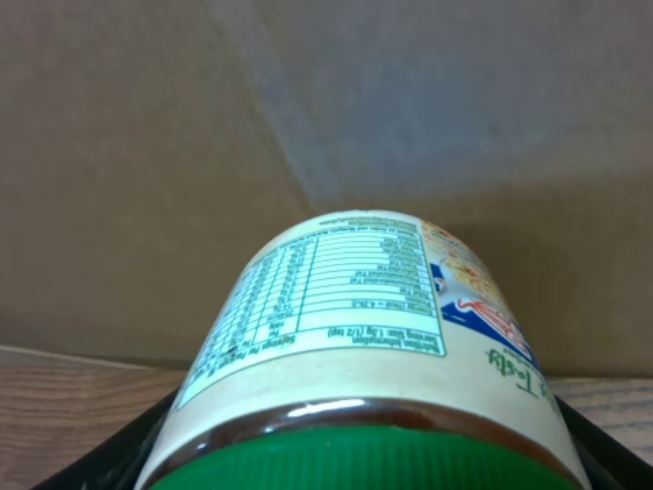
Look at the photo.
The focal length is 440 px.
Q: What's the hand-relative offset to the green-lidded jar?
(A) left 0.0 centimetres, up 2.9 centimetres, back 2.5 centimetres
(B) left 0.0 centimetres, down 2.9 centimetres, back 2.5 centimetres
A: A
